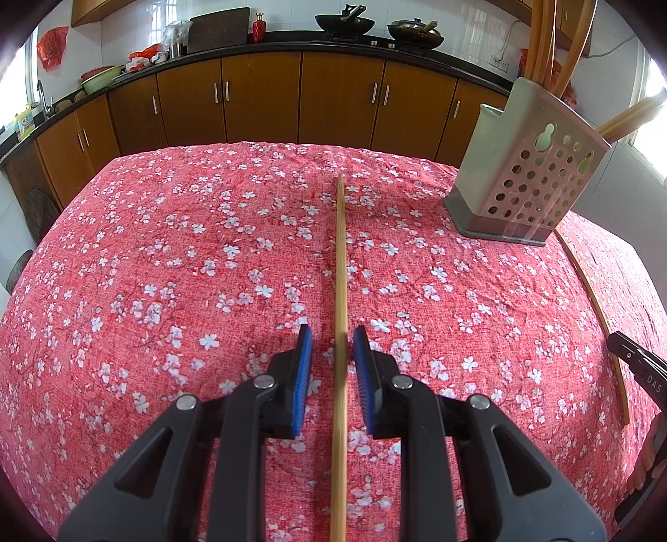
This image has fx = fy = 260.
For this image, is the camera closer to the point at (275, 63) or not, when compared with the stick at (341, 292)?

nope

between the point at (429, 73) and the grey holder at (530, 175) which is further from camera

The farther one is the point at (429, 73).

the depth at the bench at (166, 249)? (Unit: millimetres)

I'd say 157 mm.

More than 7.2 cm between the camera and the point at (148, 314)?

yep

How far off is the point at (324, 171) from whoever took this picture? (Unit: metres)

0.24 m.

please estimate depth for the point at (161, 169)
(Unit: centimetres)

Estimated at 23 cm.

